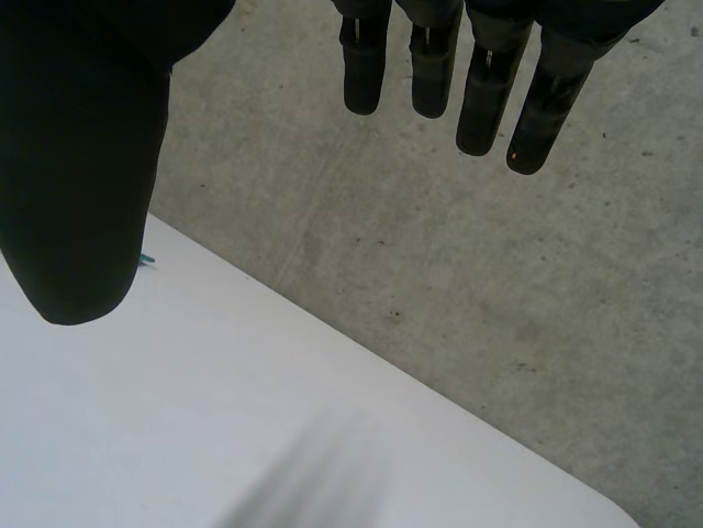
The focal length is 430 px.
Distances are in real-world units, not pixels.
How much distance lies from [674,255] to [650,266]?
3.1 cm

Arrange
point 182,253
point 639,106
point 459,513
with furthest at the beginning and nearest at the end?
point 182,253 → point 639,106 → point 459,513

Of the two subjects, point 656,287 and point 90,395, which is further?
point 656,287

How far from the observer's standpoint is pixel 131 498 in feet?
0.984

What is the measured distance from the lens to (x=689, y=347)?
0.577 meters

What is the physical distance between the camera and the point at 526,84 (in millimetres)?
605

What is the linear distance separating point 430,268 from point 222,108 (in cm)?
45.8

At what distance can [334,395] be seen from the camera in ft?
1.769

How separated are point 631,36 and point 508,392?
519 millimetres

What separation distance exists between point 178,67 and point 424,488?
2.566 feet

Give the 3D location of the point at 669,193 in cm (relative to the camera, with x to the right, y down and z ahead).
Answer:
(42.4, -8.9, 56.5)

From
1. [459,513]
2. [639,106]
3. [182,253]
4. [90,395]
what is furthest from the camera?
[182,253]

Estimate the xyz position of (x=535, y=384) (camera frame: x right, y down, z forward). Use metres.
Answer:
(0.282, 0.186, 0.646)

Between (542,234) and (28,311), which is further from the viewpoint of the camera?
(542,234)

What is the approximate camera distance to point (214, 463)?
1.178 ft

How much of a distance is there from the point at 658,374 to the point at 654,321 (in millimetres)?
74

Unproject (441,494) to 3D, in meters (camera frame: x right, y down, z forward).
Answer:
(0.099, 0.249, 0.458)

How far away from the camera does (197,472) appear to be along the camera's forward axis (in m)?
0.344

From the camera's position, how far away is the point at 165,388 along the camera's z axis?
16.21 inches

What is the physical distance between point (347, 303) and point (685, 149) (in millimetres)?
518

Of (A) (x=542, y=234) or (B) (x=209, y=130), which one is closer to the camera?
(A) (x=542, y=234)

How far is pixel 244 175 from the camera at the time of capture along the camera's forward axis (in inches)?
30.08

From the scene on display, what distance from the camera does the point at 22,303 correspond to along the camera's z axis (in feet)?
1.405
